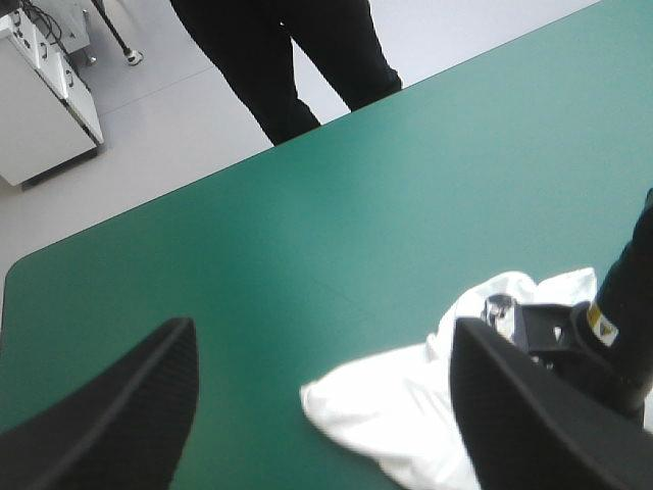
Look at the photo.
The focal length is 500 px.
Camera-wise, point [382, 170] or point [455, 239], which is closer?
point [455, 239]
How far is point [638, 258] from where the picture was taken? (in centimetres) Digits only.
31.1
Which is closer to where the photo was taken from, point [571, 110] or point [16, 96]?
point [571, 110]
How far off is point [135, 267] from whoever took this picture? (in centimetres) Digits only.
67.1
